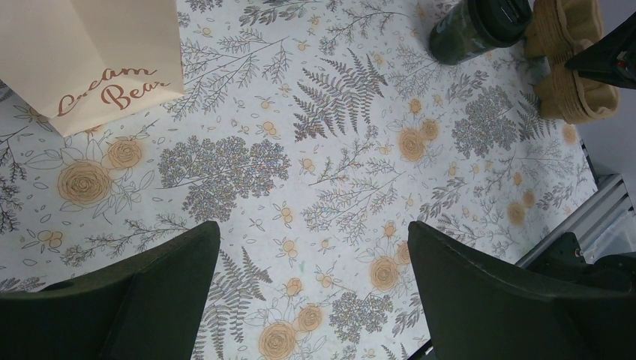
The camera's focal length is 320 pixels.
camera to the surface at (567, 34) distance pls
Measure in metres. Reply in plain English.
The range from the camera to the surface at (567, 34) is 0.487 m.
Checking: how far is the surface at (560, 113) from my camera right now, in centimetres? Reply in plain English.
In this image, the depth of the surface at (560, 113) is roughly 51.6 cm.
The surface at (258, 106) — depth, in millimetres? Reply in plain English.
The camera is separated from the surface at (258, 106) by 355 mm.
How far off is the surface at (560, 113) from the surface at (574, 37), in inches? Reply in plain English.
The surface at (560, 113) lies at a distance from the surface at (574, 37) of about 5.2 in.
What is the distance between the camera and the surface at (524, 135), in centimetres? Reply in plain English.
The camera is separated from the surface at (524, 135) by 53.5 cm.
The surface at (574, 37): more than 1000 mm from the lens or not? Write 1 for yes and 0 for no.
0
